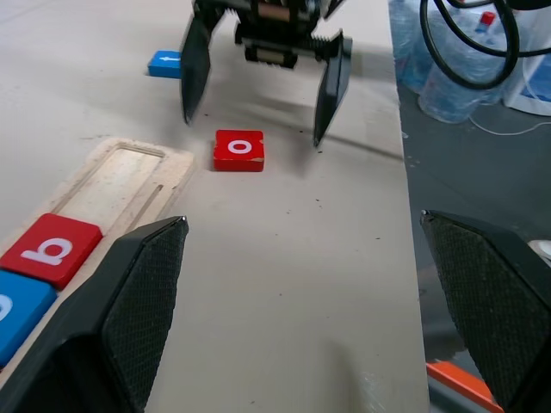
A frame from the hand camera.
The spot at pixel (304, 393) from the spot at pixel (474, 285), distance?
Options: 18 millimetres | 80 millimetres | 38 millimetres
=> 80 millimetres
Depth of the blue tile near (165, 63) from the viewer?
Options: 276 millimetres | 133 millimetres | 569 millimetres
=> 276 millimetres
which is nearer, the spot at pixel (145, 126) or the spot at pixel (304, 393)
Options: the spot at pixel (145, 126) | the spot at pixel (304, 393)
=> the spot at pixel (304, 393)
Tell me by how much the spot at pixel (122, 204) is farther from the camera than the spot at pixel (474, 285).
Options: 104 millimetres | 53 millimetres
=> 104 millimetres
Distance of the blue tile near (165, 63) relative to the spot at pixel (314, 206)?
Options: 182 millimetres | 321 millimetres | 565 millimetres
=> 182 millimetres
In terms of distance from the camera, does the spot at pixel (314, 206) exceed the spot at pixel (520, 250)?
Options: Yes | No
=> Yes
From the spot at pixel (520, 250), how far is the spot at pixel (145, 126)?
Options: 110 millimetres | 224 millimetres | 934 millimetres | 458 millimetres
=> 224 millimetres
